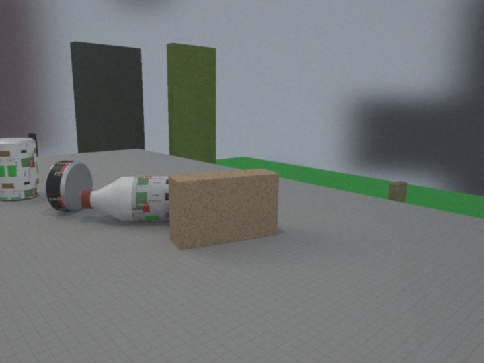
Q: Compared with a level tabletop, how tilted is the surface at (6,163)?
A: 90 degrees.
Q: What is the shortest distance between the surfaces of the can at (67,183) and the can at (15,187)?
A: 10.1 cm.
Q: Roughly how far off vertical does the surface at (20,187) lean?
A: 0 degrees.
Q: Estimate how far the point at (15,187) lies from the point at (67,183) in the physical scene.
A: 16.2 cm.
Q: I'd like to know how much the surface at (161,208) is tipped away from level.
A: 80 degrees.
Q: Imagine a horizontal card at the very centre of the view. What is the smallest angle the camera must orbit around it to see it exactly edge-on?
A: 12 degrees.
